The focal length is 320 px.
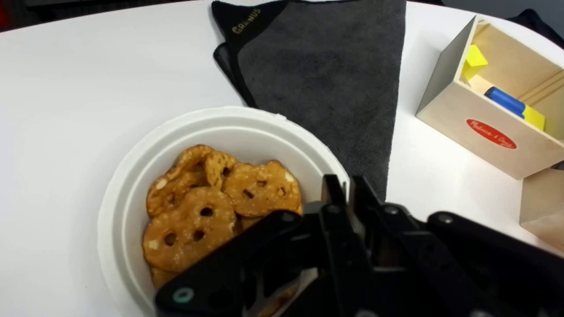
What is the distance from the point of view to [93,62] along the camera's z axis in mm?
280

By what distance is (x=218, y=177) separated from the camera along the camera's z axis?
0.218 metres

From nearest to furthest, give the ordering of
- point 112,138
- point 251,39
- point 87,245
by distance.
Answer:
point 87,245 → point 112,138 → point 251,39

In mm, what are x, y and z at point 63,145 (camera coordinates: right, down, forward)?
(-165, -11, 242)

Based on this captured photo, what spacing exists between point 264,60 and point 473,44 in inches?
10.27

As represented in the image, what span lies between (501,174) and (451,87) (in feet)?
0.388

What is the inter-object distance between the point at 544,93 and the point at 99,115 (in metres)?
0.476

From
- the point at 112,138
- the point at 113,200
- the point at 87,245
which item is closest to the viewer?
the point at 113,200

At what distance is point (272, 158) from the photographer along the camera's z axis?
244mm

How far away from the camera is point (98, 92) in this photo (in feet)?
0.882

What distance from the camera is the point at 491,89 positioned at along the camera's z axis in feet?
1.177

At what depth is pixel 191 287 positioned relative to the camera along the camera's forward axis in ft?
0.282

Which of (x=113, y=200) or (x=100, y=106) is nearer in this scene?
(x=113, y=200)

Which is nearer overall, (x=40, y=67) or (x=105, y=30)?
(x=40, y=67)

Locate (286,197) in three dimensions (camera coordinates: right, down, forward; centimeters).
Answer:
(0.1, 2.7, 23.2)

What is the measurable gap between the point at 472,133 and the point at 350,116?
0.428 feet

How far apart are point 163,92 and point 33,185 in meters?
0.119

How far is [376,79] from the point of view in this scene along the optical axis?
1.126ft

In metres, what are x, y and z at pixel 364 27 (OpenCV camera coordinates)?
(0.094, -0.156, 0.382)

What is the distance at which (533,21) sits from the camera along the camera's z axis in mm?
1305

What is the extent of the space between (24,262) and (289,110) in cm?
22.3

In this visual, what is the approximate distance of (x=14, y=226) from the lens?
0.210 meters

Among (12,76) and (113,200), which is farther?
(12,76)
